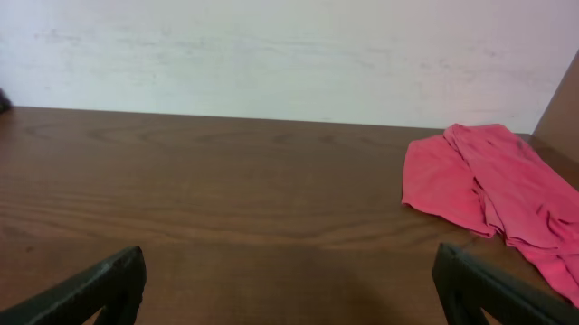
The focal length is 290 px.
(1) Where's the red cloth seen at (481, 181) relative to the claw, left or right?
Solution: right
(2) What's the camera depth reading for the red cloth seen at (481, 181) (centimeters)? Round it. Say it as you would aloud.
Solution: forty-three centimetres
